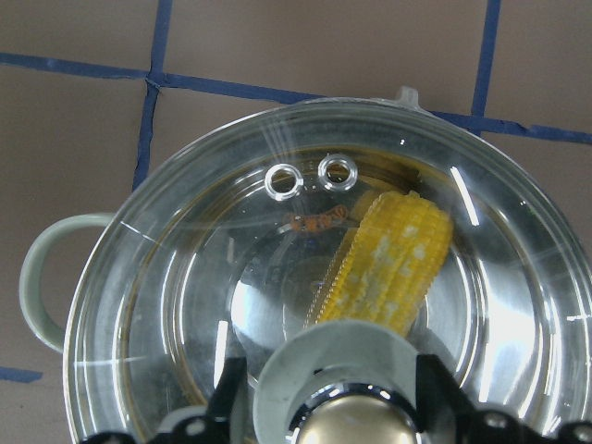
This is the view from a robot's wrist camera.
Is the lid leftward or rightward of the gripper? left
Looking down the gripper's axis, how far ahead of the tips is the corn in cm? 7.4 centimeters
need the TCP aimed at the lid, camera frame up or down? up
